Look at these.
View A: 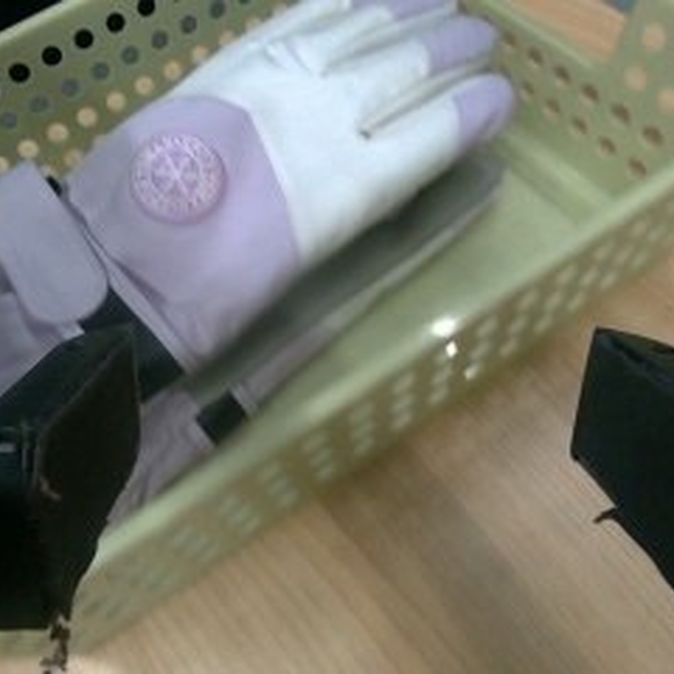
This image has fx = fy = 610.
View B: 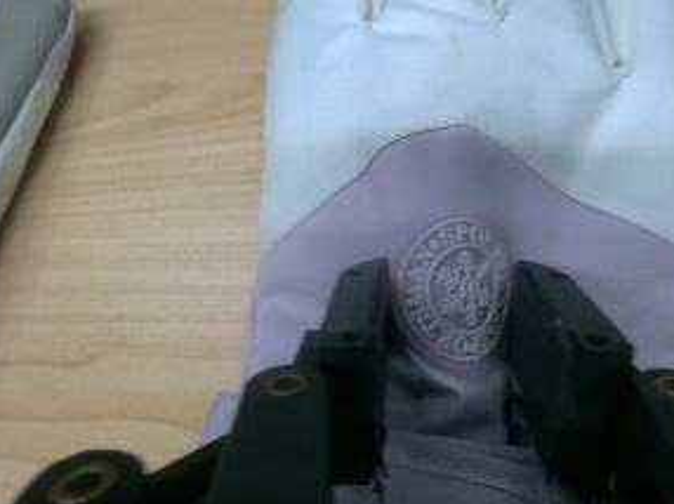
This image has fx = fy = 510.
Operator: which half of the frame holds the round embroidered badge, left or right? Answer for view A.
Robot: left
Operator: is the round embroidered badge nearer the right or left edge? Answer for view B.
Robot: right
